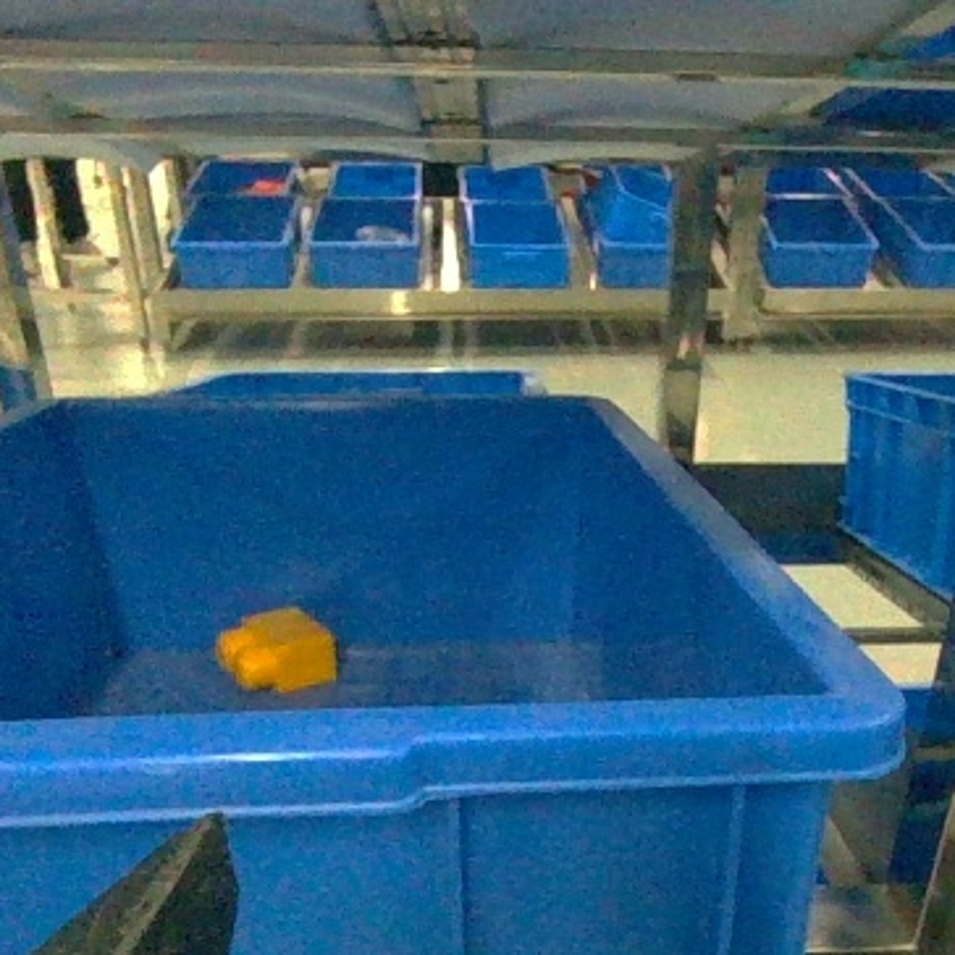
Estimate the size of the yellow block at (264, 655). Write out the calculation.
Physical size ≈ 6.8 cm
Edges: (224, 666), (334, 638)
Apparent size = sqrt((334 - 224)^2 + (666 - 638)^2) = 114 px
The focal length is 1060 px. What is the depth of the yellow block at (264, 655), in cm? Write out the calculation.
Distance from the camera = focal length * physical size / apparent size = 1060 * 6.8 / 114 = 63.2 cm
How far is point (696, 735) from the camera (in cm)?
23.2
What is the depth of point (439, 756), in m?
0.225
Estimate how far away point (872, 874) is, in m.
0.467
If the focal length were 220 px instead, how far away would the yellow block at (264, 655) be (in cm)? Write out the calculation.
Distance from the camera = focal length * physical size / apparent size = 220 * 6.8 / 114 = 13.1 cm
